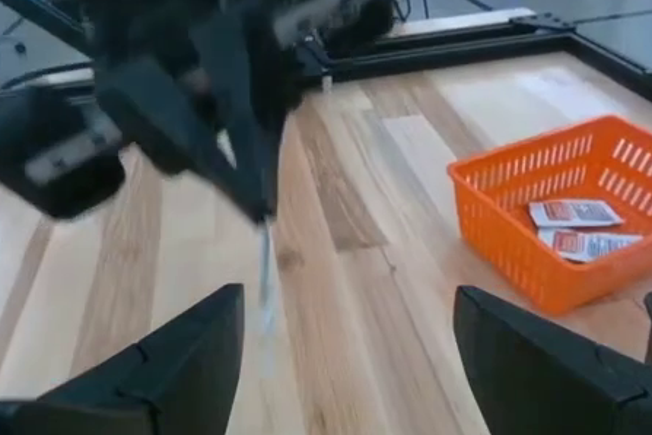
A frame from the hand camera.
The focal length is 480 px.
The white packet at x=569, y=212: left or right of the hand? My answer: right.
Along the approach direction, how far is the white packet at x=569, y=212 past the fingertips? Still 0.233 meters.
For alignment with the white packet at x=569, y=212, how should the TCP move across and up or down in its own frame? You'd move 0.182 meters to the right and 0.060 meters down.
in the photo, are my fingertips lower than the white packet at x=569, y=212 Yes.
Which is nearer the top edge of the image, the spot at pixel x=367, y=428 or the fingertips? The fingertips are nearer the top of the image than the spot at pixel x=367, y=428.
